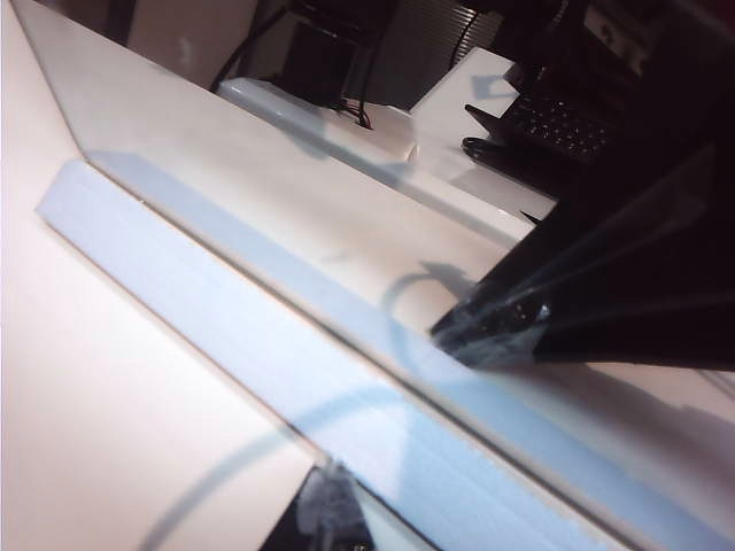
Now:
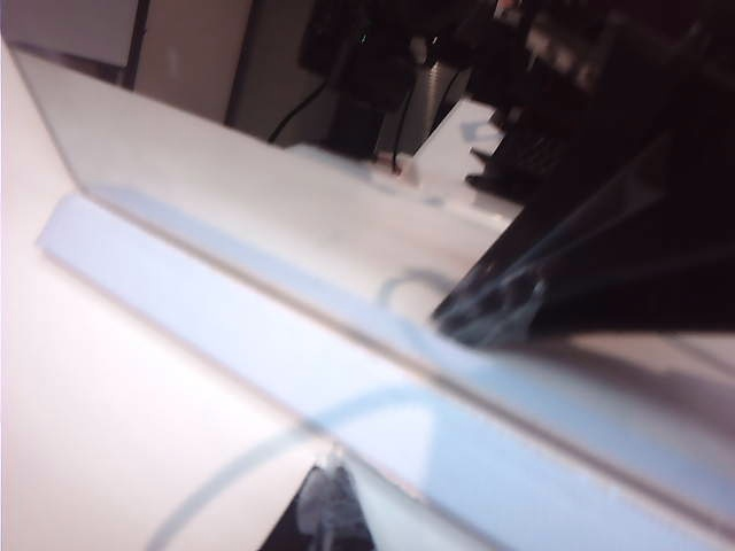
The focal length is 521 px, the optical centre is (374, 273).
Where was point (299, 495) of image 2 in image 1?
on the gripper
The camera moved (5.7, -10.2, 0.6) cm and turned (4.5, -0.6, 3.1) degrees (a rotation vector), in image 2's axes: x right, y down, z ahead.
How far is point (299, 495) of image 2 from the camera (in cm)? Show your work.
Same point in image 1: it moves with the camera, so can't triangulate
Estimated depth ≈ 8.7 cm
